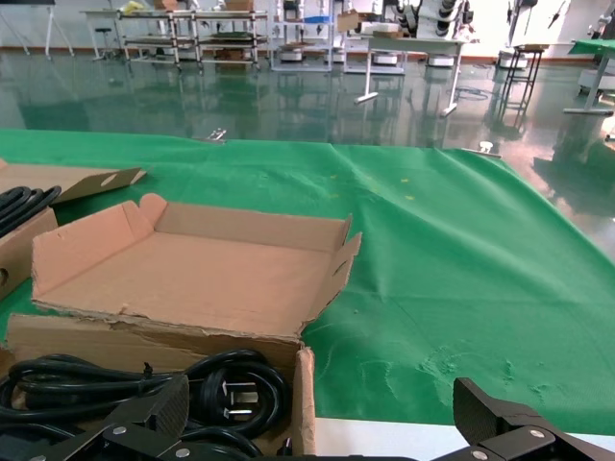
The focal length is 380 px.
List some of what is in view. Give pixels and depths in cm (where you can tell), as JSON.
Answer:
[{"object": "box lid", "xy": [193, 269], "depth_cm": 37.0}, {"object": "cords", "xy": [227, 385]}]

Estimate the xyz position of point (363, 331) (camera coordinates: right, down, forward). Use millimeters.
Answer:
(47, 86, 326)

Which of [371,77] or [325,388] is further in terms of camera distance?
[371,77]

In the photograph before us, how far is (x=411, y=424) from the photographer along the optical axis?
0.253 meters

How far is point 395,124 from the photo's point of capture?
3.085 m

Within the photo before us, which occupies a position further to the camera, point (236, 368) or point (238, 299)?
point (238, 299)

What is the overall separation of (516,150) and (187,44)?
13.634 feet

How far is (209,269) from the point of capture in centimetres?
37.1

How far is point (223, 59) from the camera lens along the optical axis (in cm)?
491.6

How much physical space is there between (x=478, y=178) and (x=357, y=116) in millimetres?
2811

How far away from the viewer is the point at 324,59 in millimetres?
4732

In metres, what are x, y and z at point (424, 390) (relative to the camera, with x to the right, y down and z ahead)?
(0.085, 0.118, 0.278)

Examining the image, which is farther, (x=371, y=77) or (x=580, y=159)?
(x=371, y=77)

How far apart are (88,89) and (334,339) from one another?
472.2 centimetres

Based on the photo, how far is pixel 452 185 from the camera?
1.874 ft

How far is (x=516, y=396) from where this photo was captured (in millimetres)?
273

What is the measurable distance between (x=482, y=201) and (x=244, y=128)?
9.107 feet

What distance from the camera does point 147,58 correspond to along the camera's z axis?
16.870ft
